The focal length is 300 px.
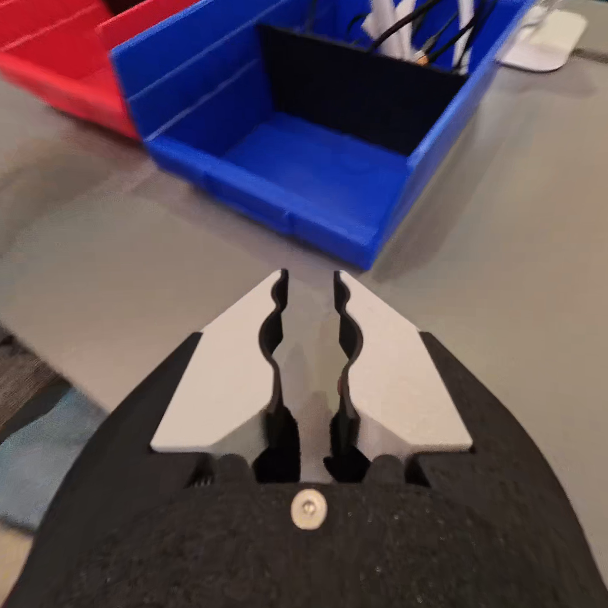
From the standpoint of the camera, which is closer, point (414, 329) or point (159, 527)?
point (159, 527)

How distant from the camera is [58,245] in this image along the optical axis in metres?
0.260

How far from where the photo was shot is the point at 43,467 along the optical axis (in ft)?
0.778

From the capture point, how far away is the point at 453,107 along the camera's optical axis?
0.153 metres

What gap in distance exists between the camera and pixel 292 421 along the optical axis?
0.181 meters

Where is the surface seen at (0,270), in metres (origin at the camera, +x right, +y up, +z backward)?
(-0.246, 0.027, -0.252)

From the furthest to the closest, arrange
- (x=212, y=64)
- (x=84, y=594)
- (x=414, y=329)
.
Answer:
(x=212, y=64), (x=414, y=329), (x=84, y=594)

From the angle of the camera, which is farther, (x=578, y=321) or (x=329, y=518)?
(x=578, y=321)

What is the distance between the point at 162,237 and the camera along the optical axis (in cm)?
25.7

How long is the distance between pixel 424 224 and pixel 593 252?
0.127m

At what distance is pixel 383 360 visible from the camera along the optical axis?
83 millimetres

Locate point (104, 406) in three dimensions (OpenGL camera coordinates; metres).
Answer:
(-0.126, -0.065, -0.194)

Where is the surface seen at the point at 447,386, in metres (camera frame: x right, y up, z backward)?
(0.037, -0.021, -0.075)

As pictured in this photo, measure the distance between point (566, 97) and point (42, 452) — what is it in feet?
1.978

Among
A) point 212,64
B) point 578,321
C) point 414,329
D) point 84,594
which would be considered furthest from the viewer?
point 212,64

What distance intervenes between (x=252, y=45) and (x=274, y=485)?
347 mm

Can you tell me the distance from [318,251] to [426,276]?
0.085m

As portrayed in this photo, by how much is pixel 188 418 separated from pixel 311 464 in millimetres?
124

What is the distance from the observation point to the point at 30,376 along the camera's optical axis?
93.2cm

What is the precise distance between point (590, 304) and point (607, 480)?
0.369 feet

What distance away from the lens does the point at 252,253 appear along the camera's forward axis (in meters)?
0.243

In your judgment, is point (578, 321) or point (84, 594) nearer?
point (84, 594)

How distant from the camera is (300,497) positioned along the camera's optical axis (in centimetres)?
5.2
